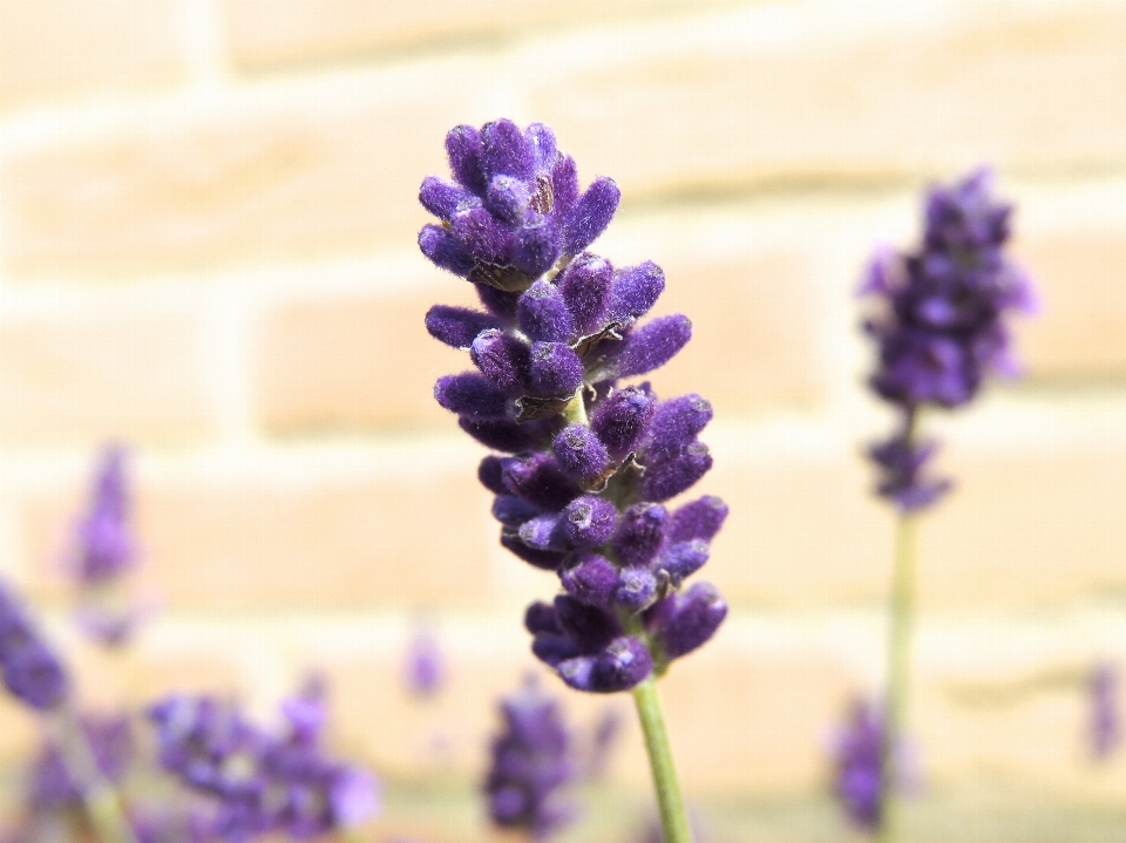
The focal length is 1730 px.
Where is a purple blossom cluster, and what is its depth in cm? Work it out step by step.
Location: (574, 406)
Edge pixels: (489, 124), (649, 673)
Apparent size = √((649 - 489)² + (673 - 124)²) = 572 px
Real size ≈ 4.2 cm
Distance = focal length × real size / apparent size = 1730 × 4.2 / 572 = 12.7 cm
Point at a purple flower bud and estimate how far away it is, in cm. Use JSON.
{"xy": [648, 348], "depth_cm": 13.0}
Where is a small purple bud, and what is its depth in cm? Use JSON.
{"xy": [587, 290], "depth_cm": 12.3}
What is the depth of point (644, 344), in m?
0.130
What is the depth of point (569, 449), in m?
0.121
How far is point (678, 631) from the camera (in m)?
0.133
